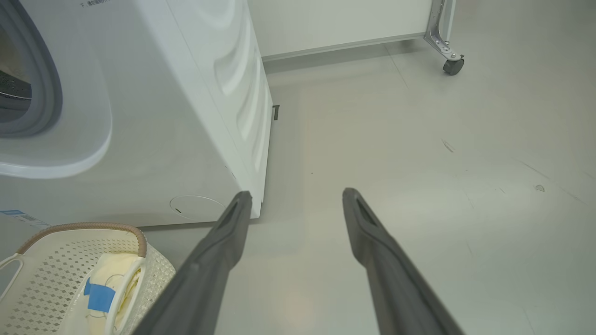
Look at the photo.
the spot at (x=53, y=46) camera distance (mm):
212
camera-to-spot at (x=187, y=81) distance (mm):
245
farther from camera (the spot at (x=392, y=66) vs the spot at (x=194, y=136)):
spot at (x=392, y=66)
